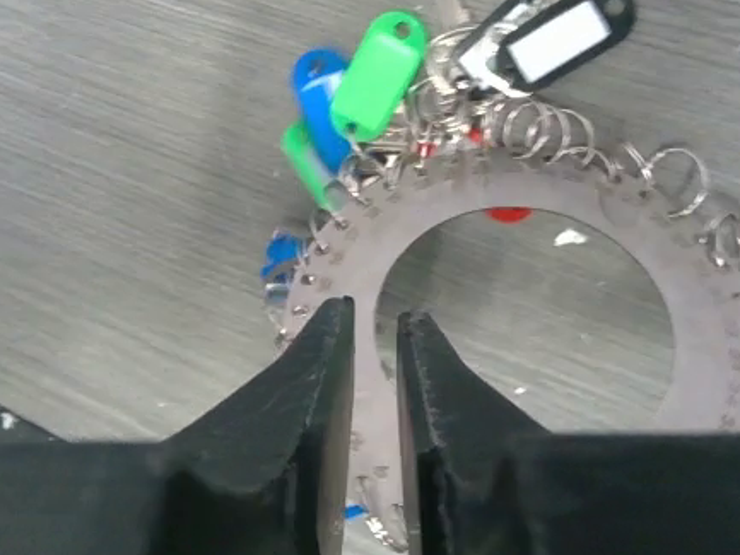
Prompt: If a box is put right beside the silver key at (453, 14) on its left-hand side in the picture, is it horizontally closer to the blue-tagged key at (318, 69) than the silver key at (453, 14) is?
Response: yes

Prompt: Which way in the image would the blue-tagged key at (318, 69) need to slide to cover the silver key at (453, 14), left or right?
Response: right

